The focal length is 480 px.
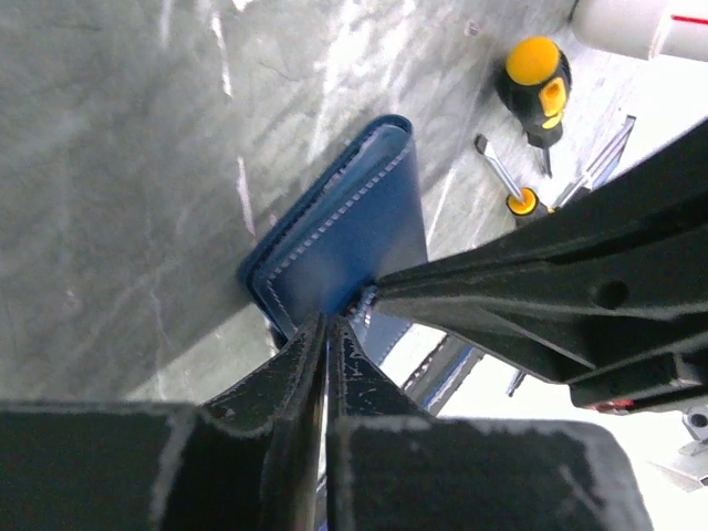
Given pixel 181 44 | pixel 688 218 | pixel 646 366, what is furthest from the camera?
pixel 646 366

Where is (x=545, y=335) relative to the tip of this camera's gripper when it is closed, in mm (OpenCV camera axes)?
(73, 5, 13)

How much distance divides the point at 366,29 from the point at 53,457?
0.445 ft

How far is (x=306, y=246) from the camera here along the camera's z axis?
0.462 ft

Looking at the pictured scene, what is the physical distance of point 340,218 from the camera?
0.147m

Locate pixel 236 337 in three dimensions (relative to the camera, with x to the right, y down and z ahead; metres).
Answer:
(-0.038, 0.023, 0.153)

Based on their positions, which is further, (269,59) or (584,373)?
(584,373)

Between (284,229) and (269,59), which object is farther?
(284,229)

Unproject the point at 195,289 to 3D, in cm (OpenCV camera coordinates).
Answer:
(-4.3, 0.6, 12.9)

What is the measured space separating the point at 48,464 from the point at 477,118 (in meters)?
0.229

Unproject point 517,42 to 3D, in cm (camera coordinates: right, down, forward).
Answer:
(7.7, -10.6, 22.6)

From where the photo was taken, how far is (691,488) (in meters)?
0.688

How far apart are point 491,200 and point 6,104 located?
0.269m

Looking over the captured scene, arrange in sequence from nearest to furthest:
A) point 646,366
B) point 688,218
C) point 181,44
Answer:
point 181,44, point 688,218, point 646,366

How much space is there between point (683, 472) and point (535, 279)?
0.803 meters

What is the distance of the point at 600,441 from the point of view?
0.034 metres

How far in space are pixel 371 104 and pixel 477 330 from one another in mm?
91

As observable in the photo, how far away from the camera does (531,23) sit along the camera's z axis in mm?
229

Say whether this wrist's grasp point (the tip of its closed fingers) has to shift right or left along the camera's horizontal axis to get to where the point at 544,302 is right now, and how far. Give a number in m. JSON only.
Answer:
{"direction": "right", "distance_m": 0.064}

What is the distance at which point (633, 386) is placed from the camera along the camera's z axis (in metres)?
0.154

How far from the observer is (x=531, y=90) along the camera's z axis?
0.209 metres

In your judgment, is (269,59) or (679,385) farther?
(679,385)

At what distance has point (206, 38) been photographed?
3.90 inches

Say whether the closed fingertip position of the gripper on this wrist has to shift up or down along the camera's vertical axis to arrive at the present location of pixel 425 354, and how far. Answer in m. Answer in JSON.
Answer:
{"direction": "down", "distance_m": 0.045}

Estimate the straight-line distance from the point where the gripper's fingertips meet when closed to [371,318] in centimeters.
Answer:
3.7

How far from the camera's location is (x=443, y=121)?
0.201m
